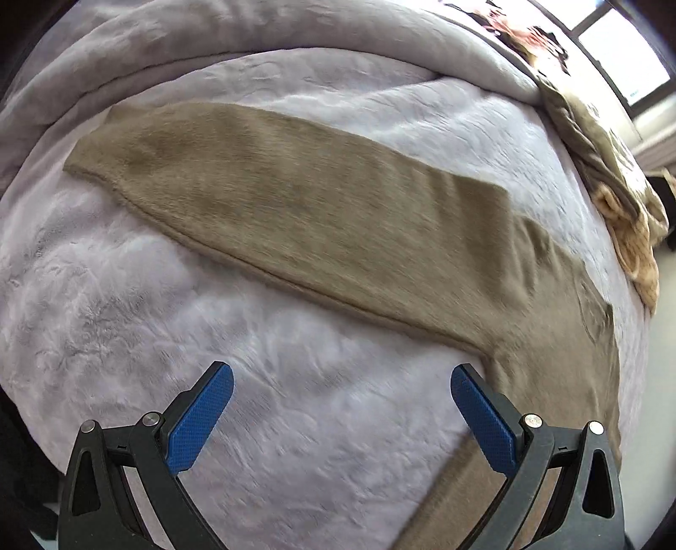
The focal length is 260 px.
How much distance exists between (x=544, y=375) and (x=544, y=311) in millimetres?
64

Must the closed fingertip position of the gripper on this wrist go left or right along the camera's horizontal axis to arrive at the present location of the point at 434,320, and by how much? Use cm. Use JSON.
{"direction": "right", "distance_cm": 6.0}

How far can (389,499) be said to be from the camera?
120mm

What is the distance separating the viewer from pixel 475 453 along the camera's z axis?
0.14 m

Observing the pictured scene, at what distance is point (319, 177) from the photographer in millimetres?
152

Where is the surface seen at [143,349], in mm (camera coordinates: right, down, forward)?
(-101, 32, 105)

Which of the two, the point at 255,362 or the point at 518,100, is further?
the point at 518,100

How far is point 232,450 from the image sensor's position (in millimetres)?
106

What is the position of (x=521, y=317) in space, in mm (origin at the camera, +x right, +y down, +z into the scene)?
(157, 26, 184)

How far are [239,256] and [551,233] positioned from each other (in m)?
0.32

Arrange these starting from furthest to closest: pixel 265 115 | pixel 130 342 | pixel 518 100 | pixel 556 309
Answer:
pixel 518 100
pixel 556 309
pixel 265 115
pixel 130 342

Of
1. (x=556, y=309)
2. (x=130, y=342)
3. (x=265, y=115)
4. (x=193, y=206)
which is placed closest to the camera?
(x=130, y=342)

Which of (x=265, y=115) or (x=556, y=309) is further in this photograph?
(x=556, y=309)

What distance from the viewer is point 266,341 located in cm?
12.5

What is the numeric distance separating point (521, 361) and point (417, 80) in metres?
0.29

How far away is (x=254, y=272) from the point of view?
0.427 feet

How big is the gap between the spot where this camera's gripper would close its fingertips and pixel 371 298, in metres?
0.04

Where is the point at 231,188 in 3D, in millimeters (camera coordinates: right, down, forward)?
(-62, -57, 135)

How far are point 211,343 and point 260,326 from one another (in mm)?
27

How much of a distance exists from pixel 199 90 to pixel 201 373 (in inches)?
7.79

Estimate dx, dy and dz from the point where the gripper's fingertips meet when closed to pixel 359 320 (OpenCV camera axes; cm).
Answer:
(1.1, -1.7, 1.1)

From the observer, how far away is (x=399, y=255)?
0.516 ft

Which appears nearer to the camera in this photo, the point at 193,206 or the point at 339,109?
the point at 193,206

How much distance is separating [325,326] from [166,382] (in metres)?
0.09

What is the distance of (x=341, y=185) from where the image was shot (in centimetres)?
15.5

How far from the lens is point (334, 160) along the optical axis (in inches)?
6.17

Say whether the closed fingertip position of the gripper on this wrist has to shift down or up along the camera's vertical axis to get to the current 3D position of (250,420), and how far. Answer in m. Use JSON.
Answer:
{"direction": "down", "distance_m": 0.032}
